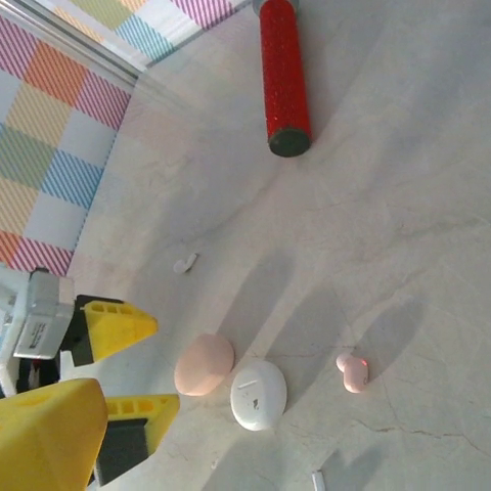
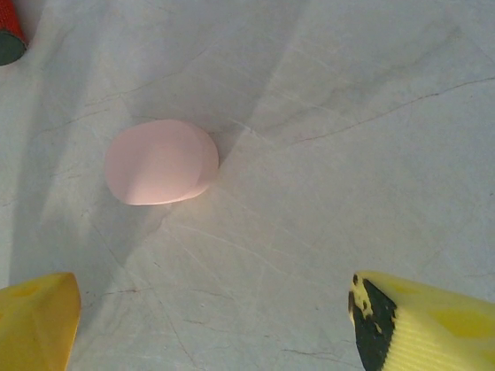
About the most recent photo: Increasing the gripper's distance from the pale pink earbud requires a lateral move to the right.
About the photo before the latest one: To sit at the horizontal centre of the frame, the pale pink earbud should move left.
